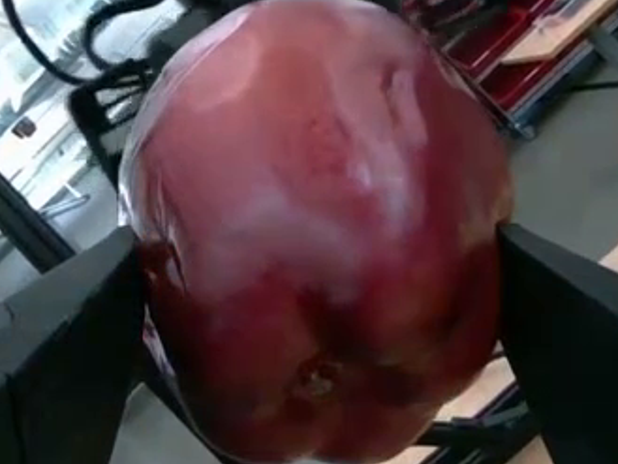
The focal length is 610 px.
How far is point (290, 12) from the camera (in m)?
0.095
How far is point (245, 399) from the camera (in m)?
0.086
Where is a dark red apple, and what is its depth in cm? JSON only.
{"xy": [316, 177], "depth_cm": 8.3}
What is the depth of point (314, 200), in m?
0.082
